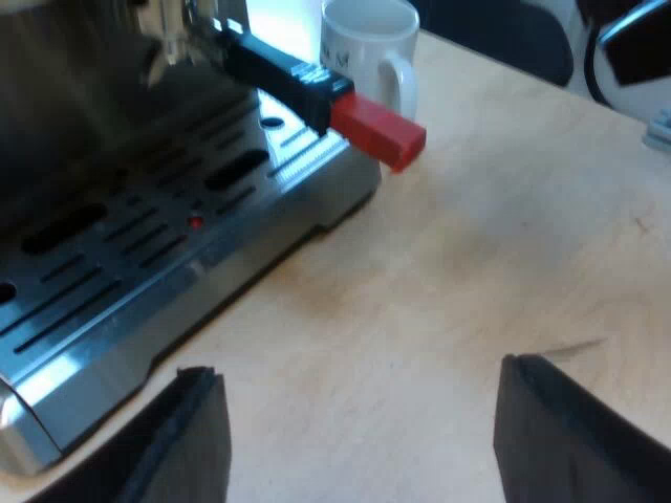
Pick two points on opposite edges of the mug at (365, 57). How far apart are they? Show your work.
Physical size ~ 7.6 cm
Edge pixels: (320, 57), (411, 59)
Apparent size = sqrt((411 - 320)**2 + (59 - 57)**2) = 91 px
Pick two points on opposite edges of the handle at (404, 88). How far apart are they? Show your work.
Physical size ~ 5.0 cm
Edge pixels: (392, 55), (414, 115)
Apparent size = sqrt((414 - 392)**2 + (115 - 55)**2) = 64 px
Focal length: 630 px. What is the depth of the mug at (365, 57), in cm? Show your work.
Depth = focal length * physical size / apparent size = 630 * 7.6 / 91 = 52.6 cm
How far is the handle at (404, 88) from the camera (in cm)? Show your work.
Depth = focal length * physical size / apparent size = 630 * 5.0 / 64 = 49.2 cm
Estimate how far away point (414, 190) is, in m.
0.524
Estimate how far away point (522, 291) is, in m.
0.454
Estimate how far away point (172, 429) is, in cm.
9.1
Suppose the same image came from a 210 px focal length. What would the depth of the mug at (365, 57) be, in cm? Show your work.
Depth = focal length * physical size / apparent size = 210 * 7.6 / 91 = 17.5 cm
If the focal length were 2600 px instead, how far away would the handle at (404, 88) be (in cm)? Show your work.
Depth = focal length * physical size / apparent size = 2600 * 5.0 / 64 = 203.1 cm
